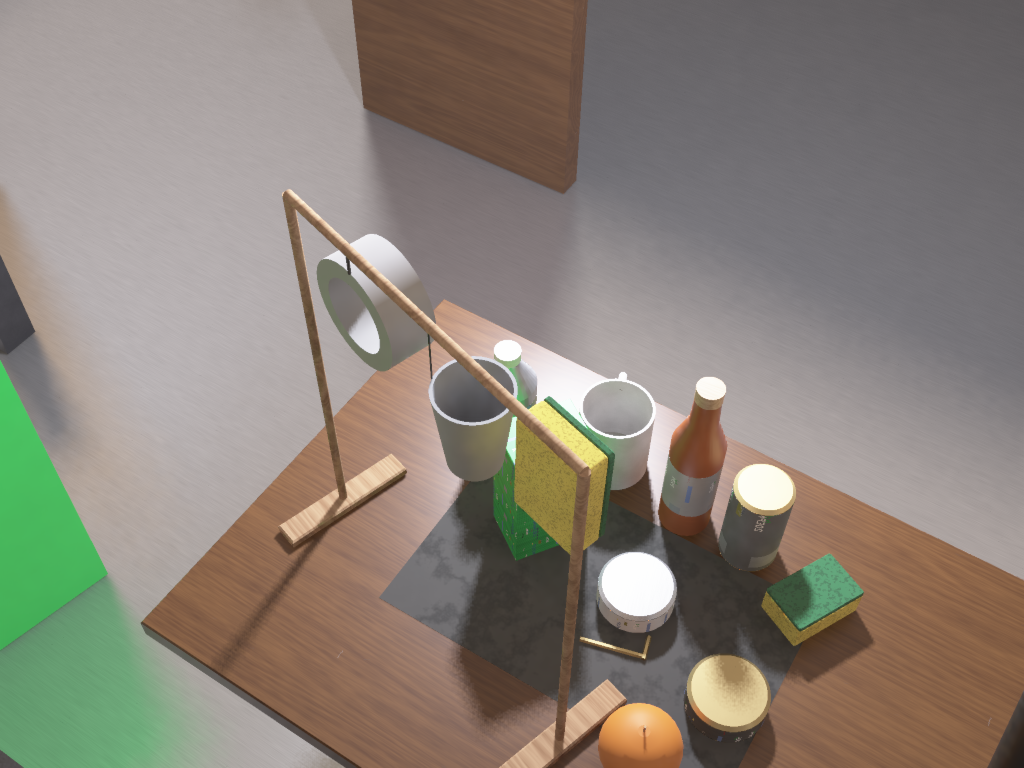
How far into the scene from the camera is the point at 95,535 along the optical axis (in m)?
2.312

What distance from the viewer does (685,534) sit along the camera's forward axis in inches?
53.20

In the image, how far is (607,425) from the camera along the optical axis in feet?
4.698

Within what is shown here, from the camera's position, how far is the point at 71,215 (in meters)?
2.890

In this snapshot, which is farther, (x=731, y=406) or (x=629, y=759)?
(x=731, y=406)

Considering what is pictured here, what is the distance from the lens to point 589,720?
1199mm

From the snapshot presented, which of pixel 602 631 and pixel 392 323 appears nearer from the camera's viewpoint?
pixel 392 323

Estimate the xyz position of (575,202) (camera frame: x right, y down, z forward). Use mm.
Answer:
(157, -450, 2932)

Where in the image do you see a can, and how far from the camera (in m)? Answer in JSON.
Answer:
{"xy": [636, 592], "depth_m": 1.266}

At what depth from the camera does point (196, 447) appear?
2449mm

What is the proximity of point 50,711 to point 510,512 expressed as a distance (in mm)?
1221

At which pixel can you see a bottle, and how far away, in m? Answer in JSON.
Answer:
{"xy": [695, 463], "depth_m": 1.246}

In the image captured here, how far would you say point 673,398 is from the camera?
2540mm

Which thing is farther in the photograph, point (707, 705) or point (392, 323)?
point (707, 705)

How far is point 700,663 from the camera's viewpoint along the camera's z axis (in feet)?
3.989

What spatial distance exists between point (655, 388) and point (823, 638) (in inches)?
51.63

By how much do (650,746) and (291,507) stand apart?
0.505 meters

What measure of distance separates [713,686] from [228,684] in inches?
19.90

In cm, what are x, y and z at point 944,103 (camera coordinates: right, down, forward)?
(116.8, -75.8, 319.3)
